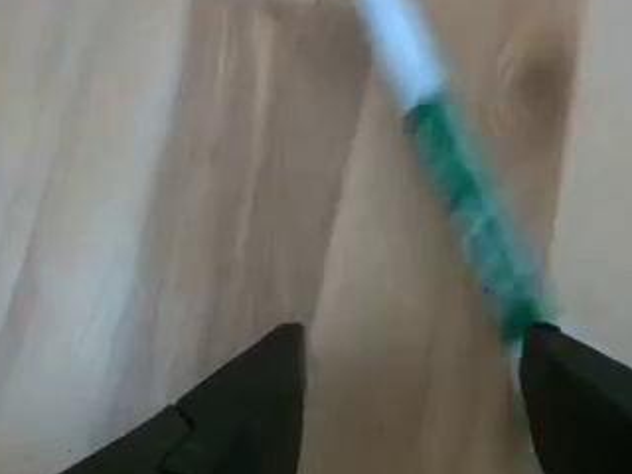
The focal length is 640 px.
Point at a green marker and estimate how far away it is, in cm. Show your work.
Pixel: (494, 247)
Opposite edges: (426, 169), (475, 147)
Size in the image = sqrt((475 - 426)^2 + (169 - 147)^2) = 54 px
True size: about 1.1 cm
Distance = focal length * true size / size in the image = 640 * 1.1 / 54 = 13.0 cm
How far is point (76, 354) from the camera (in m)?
0.112
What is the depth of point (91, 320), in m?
0.113
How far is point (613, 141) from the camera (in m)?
0.135
